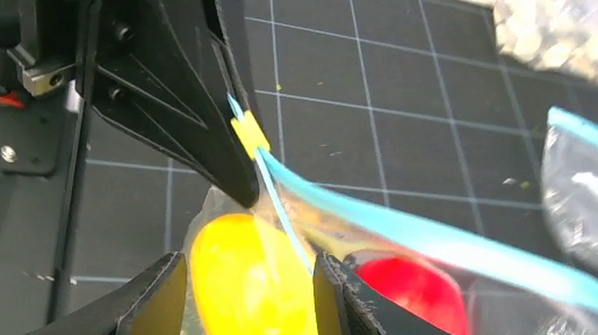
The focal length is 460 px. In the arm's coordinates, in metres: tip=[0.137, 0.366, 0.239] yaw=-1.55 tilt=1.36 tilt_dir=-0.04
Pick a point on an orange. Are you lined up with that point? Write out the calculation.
Orange: at (252, 288)
Where the gripper would land if lowered straight down: (217, 305)
Offset right in the picture: about 0.012 m
Offset up in the picture: about 0.006 m
Picture right, in the arm's axes = (cos(yaw), sin(yaw)) = (cos(-1.55), sin(-1.55)) = (0.021, -1.000)
Picture up, in the arm's axes = (-sin(yaw), cos(yaw)) = (1.000, 0.021)
Move = offset right * picture right + offset up * picture up = 0.012 * (0.021, -1.000) + 0.006 * (1.000, 0.021) = (0.006, -0.012) m
Goal = tip + move = (0.137, 0.366) + (0.006, -0.012) = (0.143, 0.354) m
Distance to move = sqrt(0.006^2 + (-0.012)^2) = 0.013 m
Lined up (within 0.02 m)? 0.013 < 0.02, so yes
